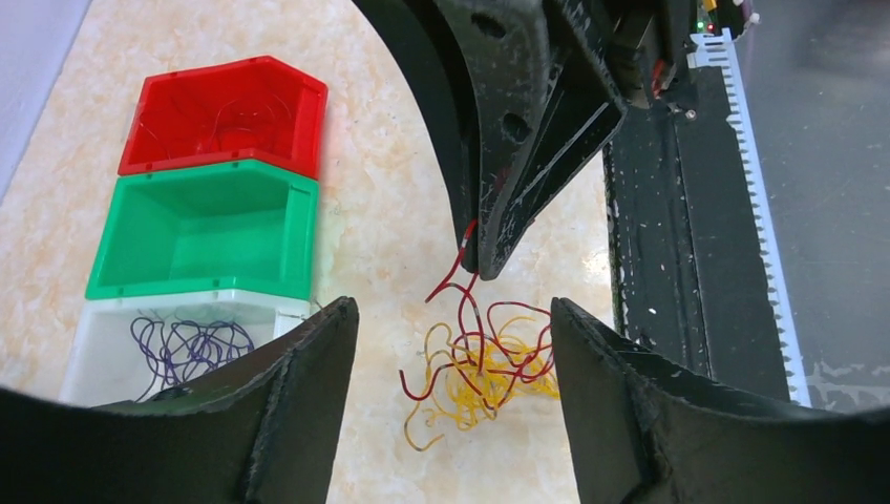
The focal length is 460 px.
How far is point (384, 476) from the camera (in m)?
0.369
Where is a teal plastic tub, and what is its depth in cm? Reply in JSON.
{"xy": [208, 225], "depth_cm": 48.2}
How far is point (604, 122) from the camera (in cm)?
15.8
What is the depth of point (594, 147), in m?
0.163
